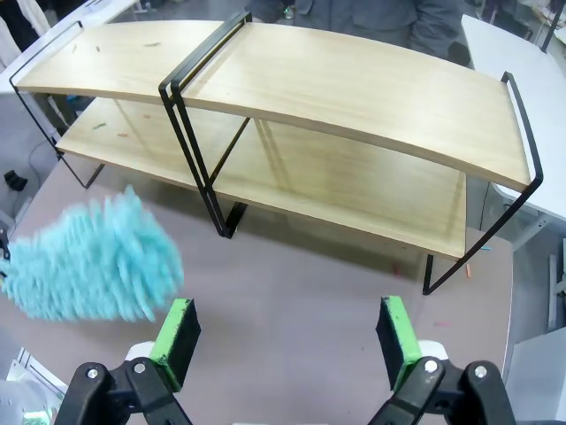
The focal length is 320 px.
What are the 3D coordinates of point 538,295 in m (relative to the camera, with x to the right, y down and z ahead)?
(1.201, 0.361, 1.137)

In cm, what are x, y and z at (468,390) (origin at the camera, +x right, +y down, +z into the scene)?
(6.1, 5.7, 8.2)

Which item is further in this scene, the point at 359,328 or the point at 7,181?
the point at 7,181

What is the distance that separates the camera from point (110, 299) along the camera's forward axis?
257 mm

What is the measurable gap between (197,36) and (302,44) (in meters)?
0.16

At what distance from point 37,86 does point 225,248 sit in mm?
468

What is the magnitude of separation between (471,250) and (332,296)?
0.854 ft

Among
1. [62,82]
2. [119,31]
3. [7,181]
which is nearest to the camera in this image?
[62,82]

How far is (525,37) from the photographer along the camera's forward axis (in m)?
1.87

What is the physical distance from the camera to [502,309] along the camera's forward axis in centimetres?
51.9

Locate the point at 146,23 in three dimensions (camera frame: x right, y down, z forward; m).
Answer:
(-0.241, -0.342, 0.452)

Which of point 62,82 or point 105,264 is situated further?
point 62,82

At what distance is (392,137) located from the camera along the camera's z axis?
293 mm

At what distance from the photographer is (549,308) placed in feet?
3.51

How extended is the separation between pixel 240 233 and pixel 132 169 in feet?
0.80

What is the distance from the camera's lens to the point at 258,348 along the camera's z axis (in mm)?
517

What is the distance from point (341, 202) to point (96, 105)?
58.9 cm

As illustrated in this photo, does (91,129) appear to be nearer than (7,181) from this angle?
Yes

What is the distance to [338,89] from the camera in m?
0.33

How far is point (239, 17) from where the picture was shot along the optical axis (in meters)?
0.39

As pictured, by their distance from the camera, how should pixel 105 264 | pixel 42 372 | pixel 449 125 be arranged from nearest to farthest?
pixel 105 264, pixel 449 125, pixel 42 372

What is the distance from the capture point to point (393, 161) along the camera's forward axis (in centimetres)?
50.6

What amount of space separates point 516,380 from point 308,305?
1.06 metres
